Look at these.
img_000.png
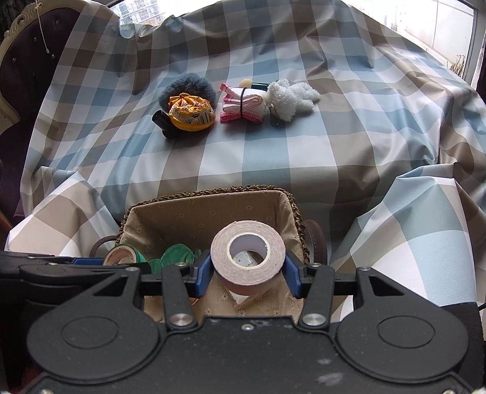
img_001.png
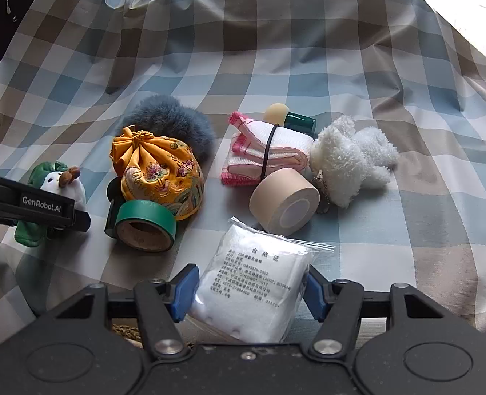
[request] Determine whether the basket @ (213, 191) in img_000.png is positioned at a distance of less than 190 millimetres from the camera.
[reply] no
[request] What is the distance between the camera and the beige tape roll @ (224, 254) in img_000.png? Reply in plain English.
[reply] 135 millimetres from the camera.
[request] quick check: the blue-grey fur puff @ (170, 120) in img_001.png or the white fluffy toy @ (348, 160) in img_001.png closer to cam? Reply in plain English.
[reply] Closer: the white fluffy toy
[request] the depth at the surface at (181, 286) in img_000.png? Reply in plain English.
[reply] 83 millimetres from the camera.
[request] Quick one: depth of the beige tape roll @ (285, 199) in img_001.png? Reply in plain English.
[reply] Estimated at 180 millimetres.
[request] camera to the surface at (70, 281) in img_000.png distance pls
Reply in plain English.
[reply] It's 85 millimetres away.
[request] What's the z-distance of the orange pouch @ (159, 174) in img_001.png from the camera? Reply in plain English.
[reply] I'd say 198 millimetres.
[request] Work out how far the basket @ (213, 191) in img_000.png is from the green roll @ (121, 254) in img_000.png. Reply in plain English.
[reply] I'd say 136 millimetres.
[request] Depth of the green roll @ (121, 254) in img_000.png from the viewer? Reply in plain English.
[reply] It's roughly 204 millimetres from the lens.
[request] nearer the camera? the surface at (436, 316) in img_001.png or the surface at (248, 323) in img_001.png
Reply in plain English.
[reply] The surface at (436, 316) in img_001.png is in front.
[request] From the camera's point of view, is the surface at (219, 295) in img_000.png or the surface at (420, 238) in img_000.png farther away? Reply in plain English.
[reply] The farther one is the surface at (219, 295) in img_000.png.
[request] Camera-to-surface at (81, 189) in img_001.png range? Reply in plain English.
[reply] That's 208 millimetres.
